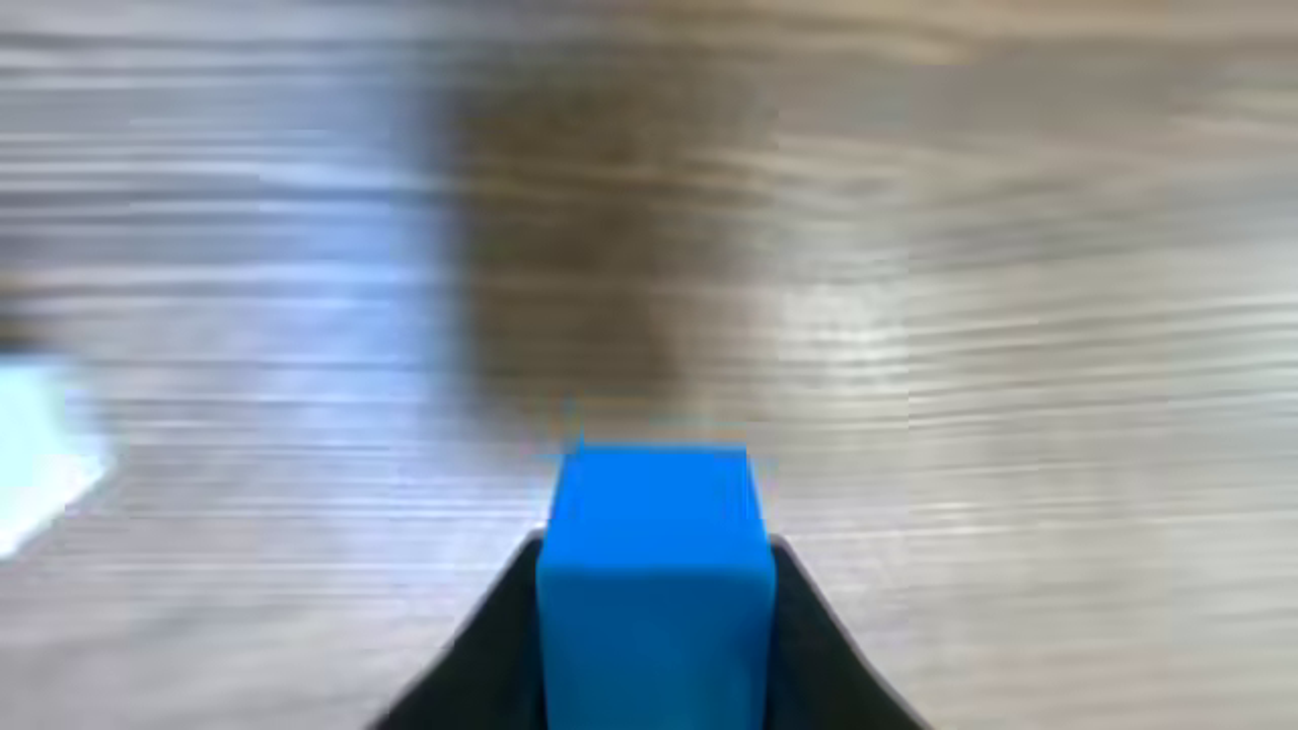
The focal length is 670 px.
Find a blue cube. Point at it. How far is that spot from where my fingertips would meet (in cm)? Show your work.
Where the fingertips would meet: pixel (647, 575), depth ≈ 9.9 cm
Blue cube: pixel (656, 566), depth ≈ 7.3 cm
Ahead = object depth − fingertip depth = 7.3 − 9.9 = -2.6 cm
Right of the fingertips ≈ 0.1 cm
Down from the fingertips ≈ -0.9 cm
Straight-line distance = √(ahead² + right² + down²) = √((-2.6)² + 0.1² + (-0.9)²) = 2.8 cm
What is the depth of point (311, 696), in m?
0.15
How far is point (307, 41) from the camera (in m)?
0.10
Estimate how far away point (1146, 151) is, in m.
0.11
